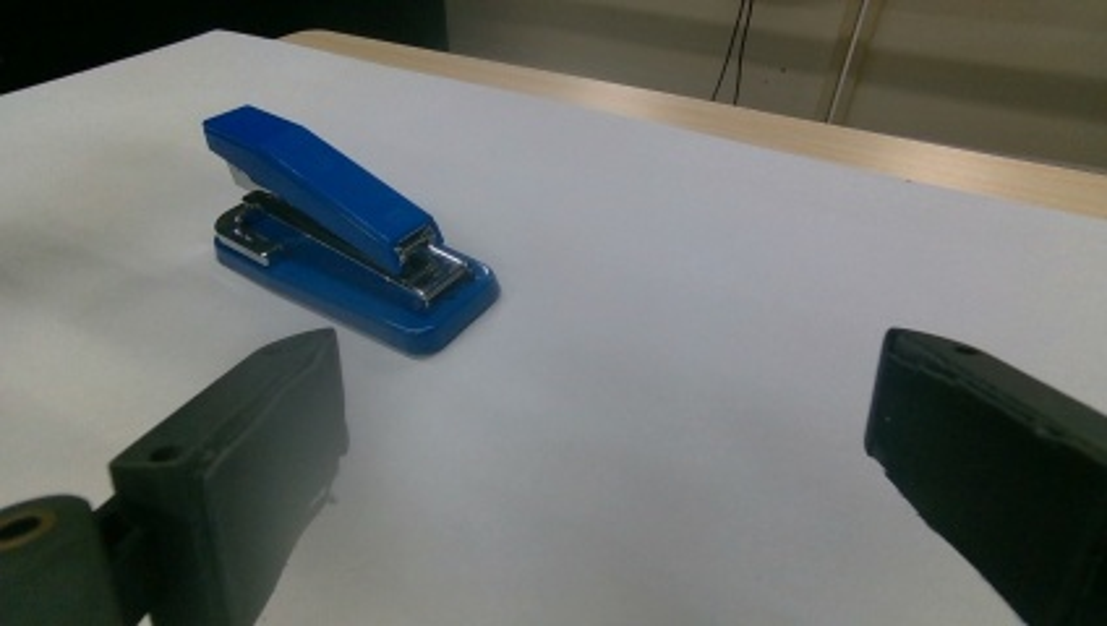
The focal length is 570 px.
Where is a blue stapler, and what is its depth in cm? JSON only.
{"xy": [325, 236], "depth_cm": 22.6}
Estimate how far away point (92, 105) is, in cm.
40.1
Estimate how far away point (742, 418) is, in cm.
18.3
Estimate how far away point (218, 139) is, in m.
0.228
